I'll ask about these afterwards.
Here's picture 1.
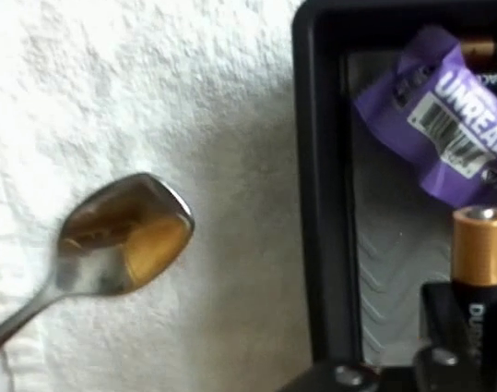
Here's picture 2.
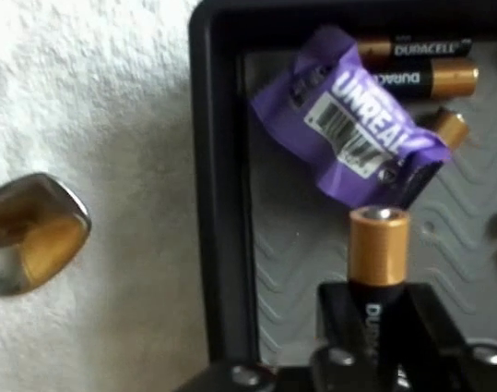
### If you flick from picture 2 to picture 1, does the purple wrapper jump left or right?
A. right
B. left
A

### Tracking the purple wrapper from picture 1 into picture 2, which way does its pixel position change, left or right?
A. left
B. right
A

